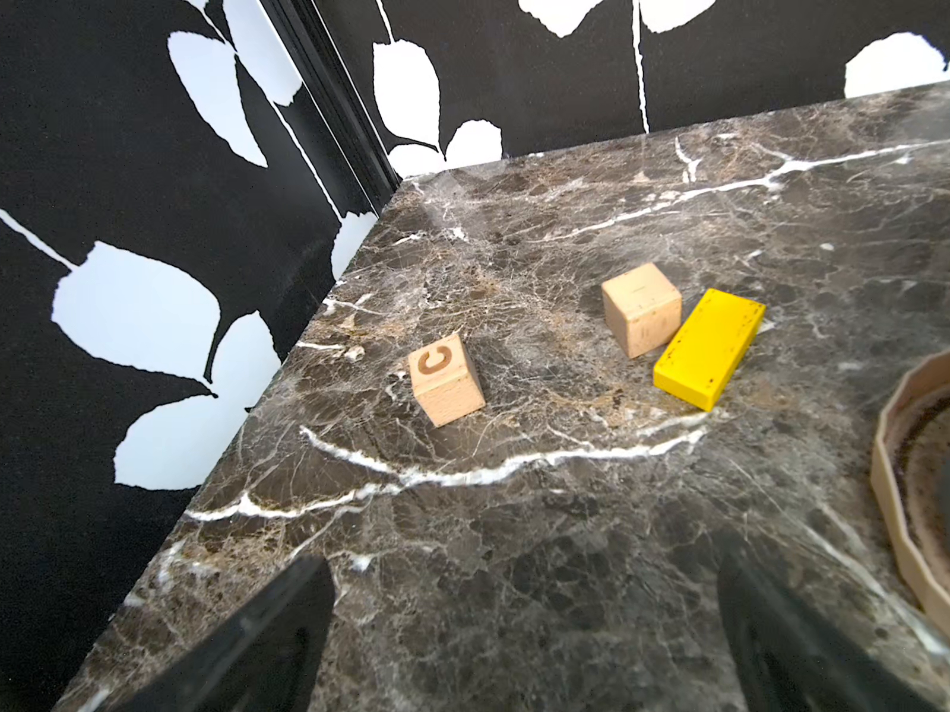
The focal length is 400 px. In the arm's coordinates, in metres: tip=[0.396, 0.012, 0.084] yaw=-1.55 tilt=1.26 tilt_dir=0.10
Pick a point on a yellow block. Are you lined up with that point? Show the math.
Yellow block: at (705, 352)
Spot straight below the gripper: (569, 637)
Offset right in the image ≈ 0.075 m
Offset up in the image ≈ 0.097 m
Image right, in the arm's axes = (cos(yaw), sin(yaw)) = (cos(-1.55), sin(-1.55)) = (0.021, -1.000)
Image up, in the arm's axes = (-sin(yaw), cos(yaw)) = (1.000, 0.021)
Move = offset right * image right + offset up * image up = 0.075 * (0.021, -1.000) + 0.097 * (1.000, 0.021) = (0.099, -0.073) m
Goal = tip + move = (0.396, 0.012) + (0.099, -0.073) = (0.495, -0.061) m
Distance to move = sqrt(0.099^2 + (-0.073)^2) = 0.123 m
Lined up (within 0.02 m)? 0.123 >= 0.02, so no
